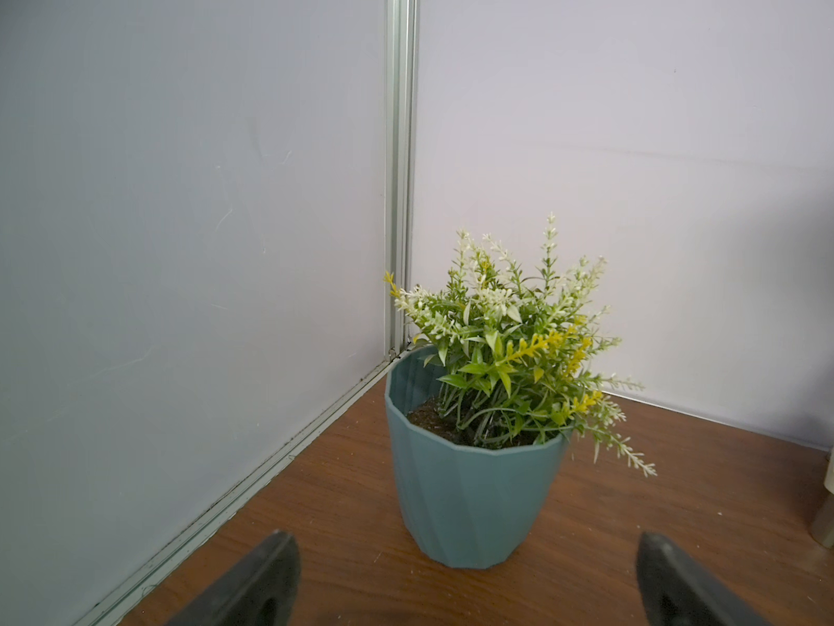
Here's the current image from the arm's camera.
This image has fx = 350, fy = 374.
| remaining gripper advance to the teal plant pot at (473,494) | 3.4 inches |
| sideways offset of the teal plant pot from fingertips | right 0.3 inches |
